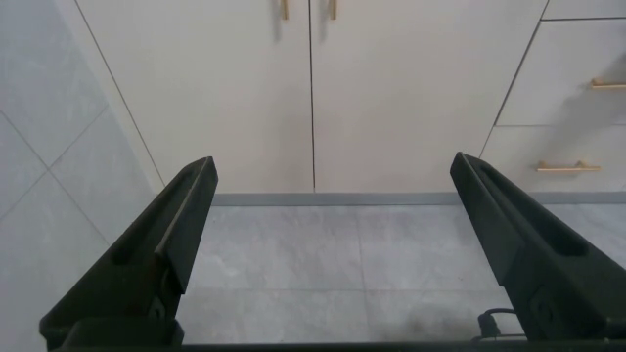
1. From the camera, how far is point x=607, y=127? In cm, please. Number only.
73.1
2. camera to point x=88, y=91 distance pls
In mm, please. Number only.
604
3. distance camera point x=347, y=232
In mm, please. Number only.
935
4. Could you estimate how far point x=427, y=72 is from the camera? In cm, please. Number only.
62.8
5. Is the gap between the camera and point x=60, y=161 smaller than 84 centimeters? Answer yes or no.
yes
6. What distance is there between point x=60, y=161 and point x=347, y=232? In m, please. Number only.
0.697
